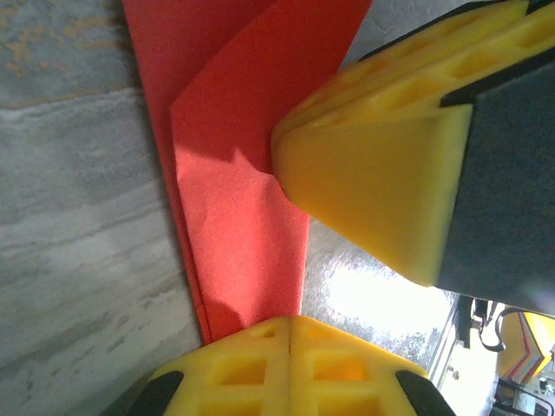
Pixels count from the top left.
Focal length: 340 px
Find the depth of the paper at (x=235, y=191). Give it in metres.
0.075
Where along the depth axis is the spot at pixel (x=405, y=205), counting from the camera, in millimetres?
60
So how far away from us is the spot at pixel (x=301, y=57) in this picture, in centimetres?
8.4
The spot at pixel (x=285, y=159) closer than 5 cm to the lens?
No
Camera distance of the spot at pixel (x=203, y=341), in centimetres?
7.8
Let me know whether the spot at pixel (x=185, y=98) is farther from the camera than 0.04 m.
Yes
